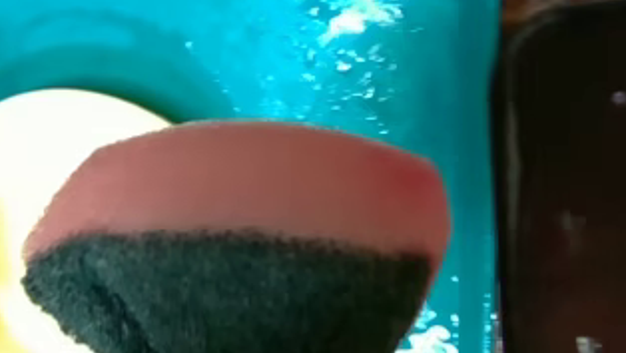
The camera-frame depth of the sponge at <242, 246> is 7 cm.
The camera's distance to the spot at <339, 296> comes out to 8 cm.
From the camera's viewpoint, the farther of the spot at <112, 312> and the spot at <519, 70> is the spot at <519, 70>.
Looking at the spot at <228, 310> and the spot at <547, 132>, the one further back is the spot at <547, 132>.
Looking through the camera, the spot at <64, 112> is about 29 cm away.
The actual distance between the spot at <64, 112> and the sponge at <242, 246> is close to 25 cm.
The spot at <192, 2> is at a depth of 27 cm.
